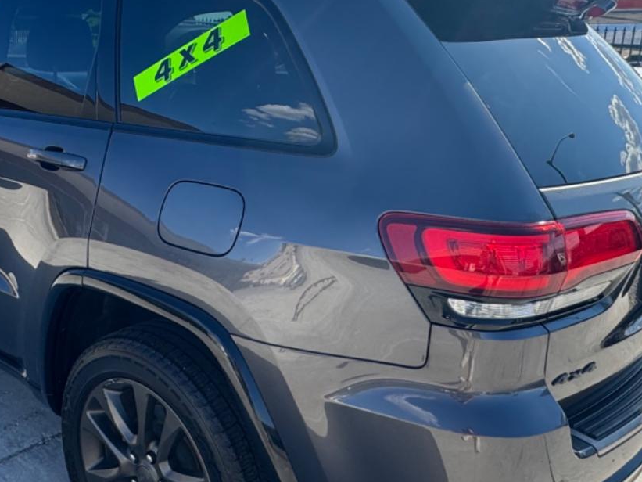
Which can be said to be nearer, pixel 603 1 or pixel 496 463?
pixel 496 463

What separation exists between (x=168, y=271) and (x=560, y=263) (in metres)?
0.96

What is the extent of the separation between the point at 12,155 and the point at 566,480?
1901 millimetres

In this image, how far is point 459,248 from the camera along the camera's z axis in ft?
5.00

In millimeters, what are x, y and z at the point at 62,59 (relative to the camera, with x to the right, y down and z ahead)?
(-875, -612, 2339)

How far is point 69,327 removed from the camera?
235 cm

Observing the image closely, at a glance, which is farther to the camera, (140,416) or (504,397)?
(140,416)

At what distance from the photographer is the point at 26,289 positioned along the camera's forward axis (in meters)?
2.35

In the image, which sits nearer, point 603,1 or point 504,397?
point 504,397

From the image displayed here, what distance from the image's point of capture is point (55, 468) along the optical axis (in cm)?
275

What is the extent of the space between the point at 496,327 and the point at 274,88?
0.80 m

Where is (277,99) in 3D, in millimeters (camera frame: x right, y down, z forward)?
(-113, -360, 1805)

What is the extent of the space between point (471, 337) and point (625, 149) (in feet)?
2.59

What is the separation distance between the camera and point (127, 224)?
6.46 ft

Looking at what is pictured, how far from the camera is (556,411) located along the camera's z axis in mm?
1638

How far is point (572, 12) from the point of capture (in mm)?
2262

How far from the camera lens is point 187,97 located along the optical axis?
6.49 feet

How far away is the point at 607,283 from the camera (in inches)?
68.9

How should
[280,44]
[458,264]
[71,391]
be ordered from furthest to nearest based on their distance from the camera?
[71,391] → [280,44] → [458,264]

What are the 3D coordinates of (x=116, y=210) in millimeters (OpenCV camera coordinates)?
(-585, -86, 1999)

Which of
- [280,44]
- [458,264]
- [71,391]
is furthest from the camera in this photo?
[71,391]

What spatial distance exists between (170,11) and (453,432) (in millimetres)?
1406

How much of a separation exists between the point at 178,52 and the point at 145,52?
143 millimetres
